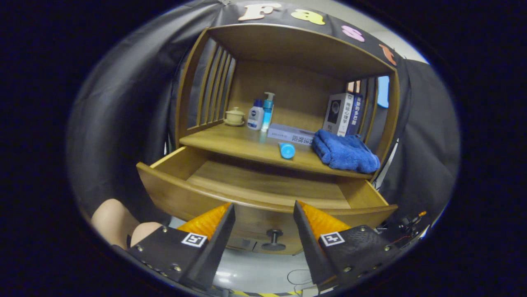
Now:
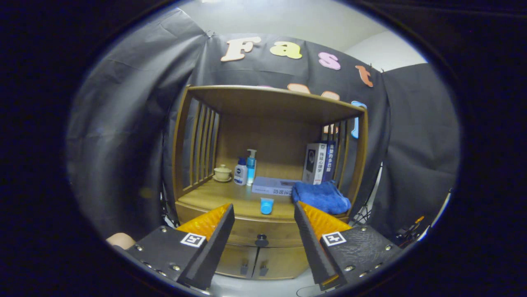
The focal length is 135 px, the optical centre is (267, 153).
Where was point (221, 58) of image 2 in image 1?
[239, 18]
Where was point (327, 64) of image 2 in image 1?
[351, 35]
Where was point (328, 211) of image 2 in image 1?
[357, 166]
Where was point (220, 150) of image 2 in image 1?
[234, 93]
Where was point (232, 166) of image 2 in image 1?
[246, 110]
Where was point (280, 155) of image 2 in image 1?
[301, 104]
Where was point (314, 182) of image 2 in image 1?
[338, 134]
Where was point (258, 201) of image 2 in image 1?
[276, 145]
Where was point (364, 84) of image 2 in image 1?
[387, 59]
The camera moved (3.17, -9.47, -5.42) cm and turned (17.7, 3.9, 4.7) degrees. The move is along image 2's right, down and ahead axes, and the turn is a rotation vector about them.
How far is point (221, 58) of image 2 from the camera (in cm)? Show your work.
Same point in image 1: (239, 18)
Lens distortion: too large to triangulate
Depth ≈ 76.0 cm
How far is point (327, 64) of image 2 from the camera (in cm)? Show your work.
Same point in image 1: (351, 35)
Lens distortion: too large to triangulate
Depth ≈ 78.7 cm
